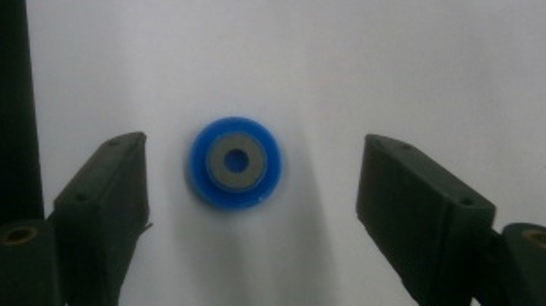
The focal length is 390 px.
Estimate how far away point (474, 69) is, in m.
0.139
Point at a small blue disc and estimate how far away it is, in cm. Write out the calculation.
Location: (235, 154)
Endpoints: (189, 163), (281, 163)
Span in the image = 281 − 189 = 92 px
True span ≈ 2.9 cm
Distance = focal length × true span ÷ span in the image = 390 × 2.9 ÷ 92 = 12.3 cm
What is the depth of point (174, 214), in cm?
12.6
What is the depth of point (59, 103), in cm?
13.2
